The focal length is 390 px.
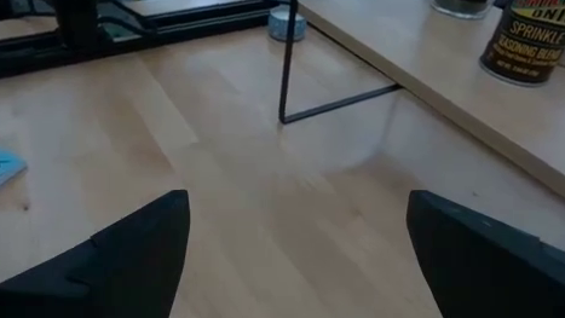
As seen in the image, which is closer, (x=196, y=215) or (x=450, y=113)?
(x=450, y=113)

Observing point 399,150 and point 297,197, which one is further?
point 399,150

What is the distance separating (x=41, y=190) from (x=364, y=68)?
0.454m

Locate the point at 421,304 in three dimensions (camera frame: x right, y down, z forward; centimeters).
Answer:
(10.8, 11.2, 31.7)

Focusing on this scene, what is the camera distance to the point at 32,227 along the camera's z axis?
1.066ft

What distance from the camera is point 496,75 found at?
293 mm

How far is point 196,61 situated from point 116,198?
0.272 metres

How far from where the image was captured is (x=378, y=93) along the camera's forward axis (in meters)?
0.540

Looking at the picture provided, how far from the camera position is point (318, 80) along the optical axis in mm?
553

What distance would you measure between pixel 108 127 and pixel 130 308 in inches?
15.83

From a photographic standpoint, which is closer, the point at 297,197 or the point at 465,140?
the point at 297,197

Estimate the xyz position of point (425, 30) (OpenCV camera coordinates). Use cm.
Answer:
(12.5, -11.3, 34.6)

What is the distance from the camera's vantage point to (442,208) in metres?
0.093

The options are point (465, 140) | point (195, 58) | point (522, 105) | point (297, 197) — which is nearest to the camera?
point (522, 105)

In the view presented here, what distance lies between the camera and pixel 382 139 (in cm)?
46.8

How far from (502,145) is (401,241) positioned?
0.475ft

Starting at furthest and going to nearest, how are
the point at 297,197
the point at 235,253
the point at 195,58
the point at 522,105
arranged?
the point at 195,58 → the point at 297,197 → the point at 235,253 → the point at 522,105

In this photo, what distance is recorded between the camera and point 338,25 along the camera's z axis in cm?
33.6

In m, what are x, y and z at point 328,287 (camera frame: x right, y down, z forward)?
(0.036, 0.101, 0.319)

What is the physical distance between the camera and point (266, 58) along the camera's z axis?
58.7cm

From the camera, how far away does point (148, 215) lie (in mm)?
85

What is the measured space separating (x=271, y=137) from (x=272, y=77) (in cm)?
13.1

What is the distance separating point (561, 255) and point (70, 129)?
453mm
